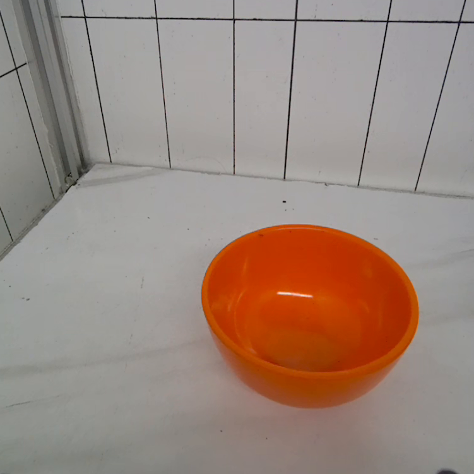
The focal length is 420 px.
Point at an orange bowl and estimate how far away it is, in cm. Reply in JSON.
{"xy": [309, 302], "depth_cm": 27.4}
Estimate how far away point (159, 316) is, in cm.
30.1
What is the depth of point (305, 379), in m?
0.186
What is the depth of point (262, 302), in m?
0.277
